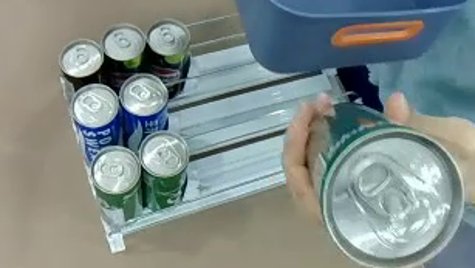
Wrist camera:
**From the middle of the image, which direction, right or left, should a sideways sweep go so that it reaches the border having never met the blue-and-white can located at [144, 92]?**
right

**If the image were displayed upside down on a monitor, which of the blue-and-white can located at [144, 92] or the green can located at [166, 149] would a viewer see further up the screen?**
the green can

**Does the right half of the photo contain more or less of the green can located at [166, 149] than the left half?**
less

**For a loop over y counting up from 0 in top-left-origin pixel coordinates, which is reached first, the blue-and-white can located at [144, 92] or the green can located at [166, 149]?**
the blue-and-white can

